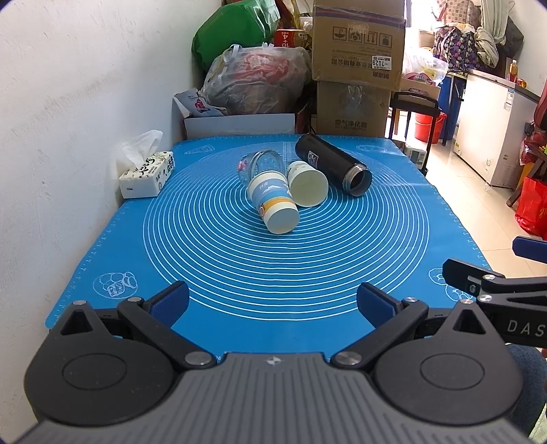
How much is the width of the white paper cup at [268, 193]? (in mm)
56 mm
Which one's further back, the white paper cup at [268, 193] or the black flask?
The black flask
